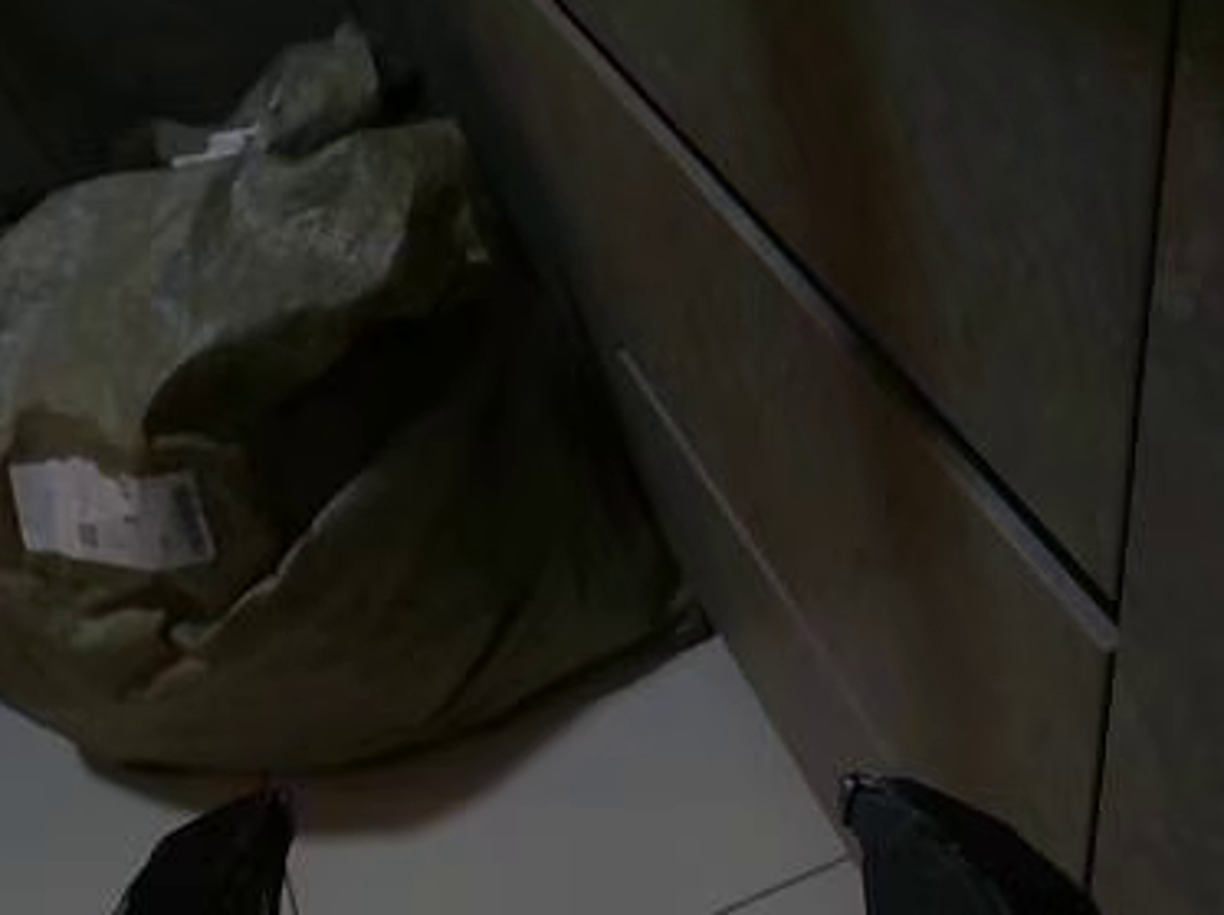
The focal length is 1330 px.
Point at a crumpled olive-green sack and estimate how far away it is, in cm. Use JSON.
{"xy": [241, 424], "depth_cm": 81.4}
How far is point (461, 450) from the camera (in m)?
0.905
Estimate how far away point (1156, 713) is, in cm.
29.5
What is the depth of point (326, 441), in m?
0.854
